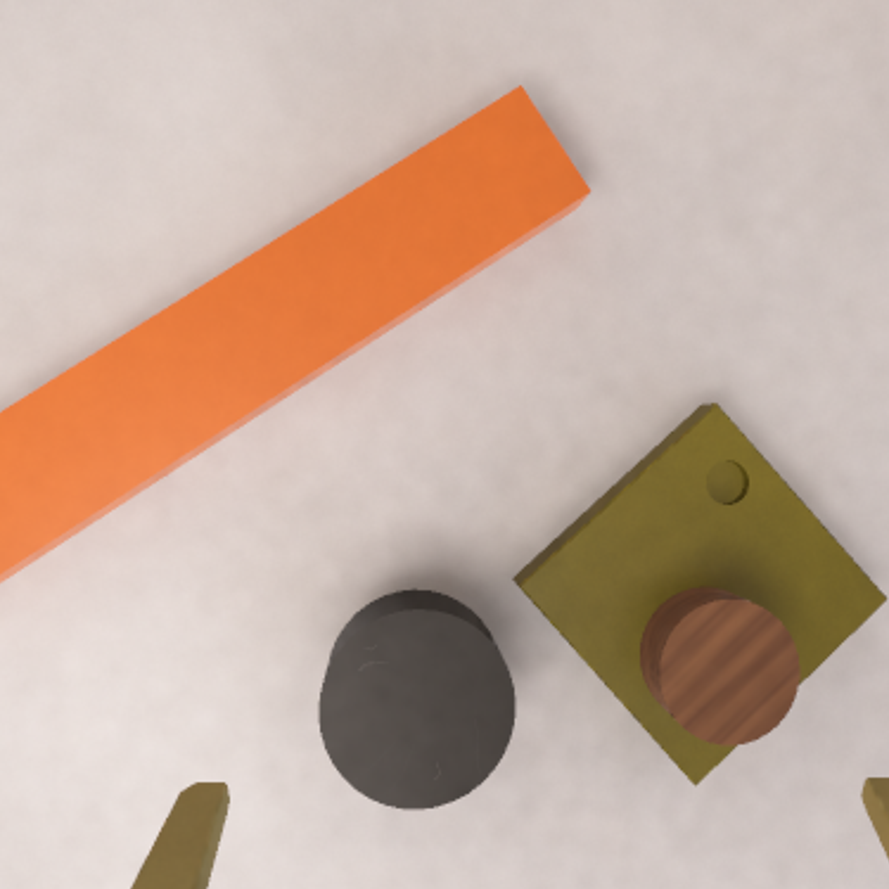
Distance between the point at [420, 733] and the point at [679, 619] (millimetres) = 59
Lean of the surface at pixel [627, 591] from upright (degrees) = 90
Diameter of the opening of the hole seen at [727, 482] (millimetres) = 10
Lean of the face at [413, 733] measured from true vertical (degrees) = 90
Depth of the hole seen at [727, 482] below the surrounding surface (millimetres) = 3
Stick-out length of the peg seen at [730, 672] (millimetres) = 16
